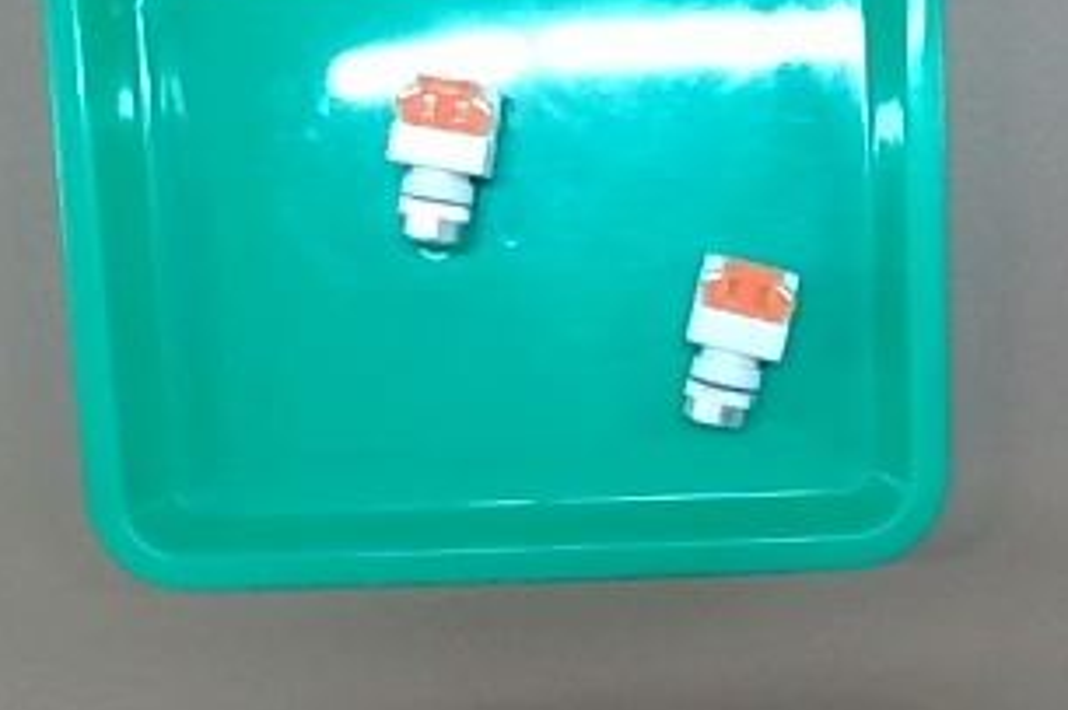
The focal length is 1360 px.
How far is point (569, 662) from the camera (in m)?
0.557
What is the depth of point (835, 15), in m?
0.524
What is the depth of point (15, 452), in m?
0.550
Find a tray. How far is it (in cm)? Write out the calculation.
Position in the image: (323, 400)
Edge pixels: (69, 243), (944, 209)
Apparent size = √((944 − 69)² + (243 − 209)²) = 876 px
Actual size ≈ 33.0 cm
Depth = focal length × actual size ÷ apparent size = 1360 × 33.0 ÷ 876 = 51.2 cm
